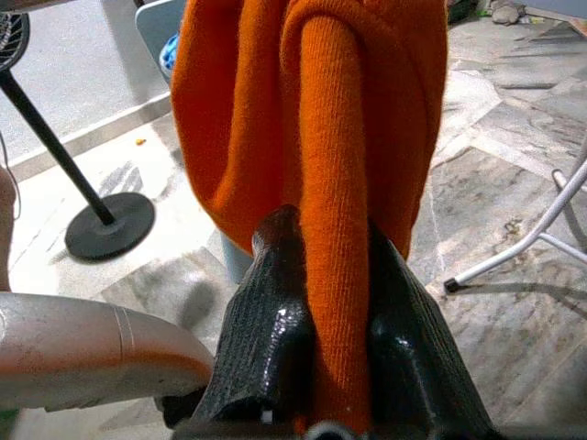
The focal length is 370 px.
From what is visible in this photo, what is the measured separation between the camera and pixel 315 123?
0.063m

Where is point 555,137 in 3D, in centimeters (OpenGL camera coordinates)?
(88.4, 26.4, -124.9)

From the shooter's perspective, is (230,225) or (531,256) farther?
(531,256)

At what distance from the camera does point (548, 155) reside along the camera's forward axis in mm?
1196

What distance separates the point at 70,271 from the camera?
1124 millimetres

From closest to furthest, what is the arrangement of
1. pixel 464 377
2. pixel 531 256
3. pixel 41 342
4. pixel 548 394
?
1. pixel 464 377
2. pixel 41 342
3. pixel 548 394
4. pixel 531 256

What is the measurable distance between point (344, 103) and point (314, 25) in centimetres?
1.6

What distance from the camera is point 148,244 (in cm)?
115.6

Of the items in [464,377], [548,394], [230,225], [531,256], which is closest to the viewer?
[464,377]

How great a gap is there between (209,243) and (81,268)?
398 millimetres

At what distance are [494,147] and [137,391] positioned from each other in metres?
1.275

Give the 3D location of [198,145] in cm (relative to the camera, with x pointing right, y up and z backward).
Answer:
(-2.9, 2.2, -11.6)

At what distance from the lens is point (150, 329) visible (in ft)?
1.319

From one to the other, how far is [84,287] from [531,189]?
1343 mm

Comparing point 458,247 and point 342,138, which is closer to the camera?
point 342,138

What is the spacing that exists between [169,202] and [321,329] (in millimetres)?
1294

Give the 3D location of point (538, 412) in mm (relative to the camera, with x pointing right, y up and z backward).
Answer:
(485, -386, -734)

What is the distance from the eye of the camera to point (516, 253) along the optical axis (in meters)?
0.855

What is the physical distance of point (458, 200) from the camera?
1108 millimetres

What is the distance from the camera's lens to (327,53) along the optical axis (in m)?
0.064

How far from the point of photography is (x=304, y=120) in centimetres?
6.6

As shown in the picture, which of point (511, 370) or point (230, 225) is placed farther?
point (511, 370)

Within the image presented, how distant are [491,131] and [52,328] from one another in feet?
4.599
